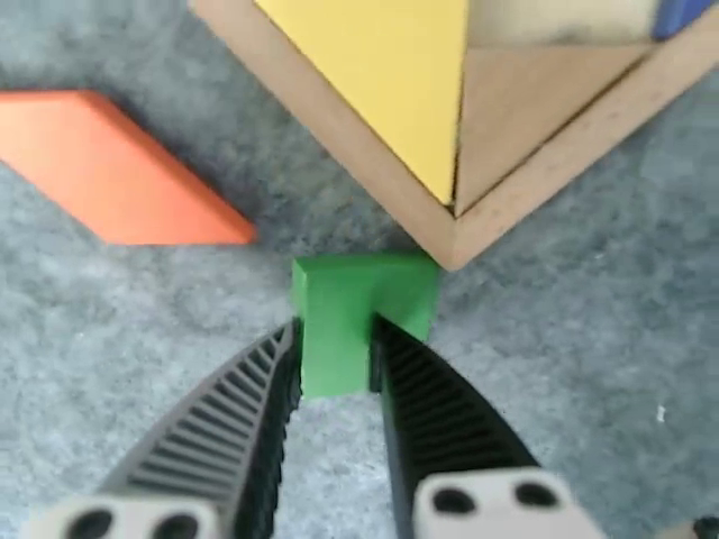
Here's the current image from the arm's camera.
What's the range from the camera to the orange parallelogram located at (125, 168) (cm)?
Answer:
10.9 cm.
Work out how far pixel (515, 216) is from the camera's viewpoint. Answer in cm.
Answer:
11.3 cm.
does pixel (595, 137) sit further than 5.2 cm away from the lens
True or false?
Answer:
True.
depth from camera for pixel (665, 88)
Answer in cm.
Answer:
10.2 cm.
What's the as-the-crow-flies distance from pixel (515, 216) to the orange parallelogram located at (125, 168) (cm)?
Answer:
8.5 cm.
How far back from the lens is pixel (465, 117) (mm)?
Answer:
105 mm.
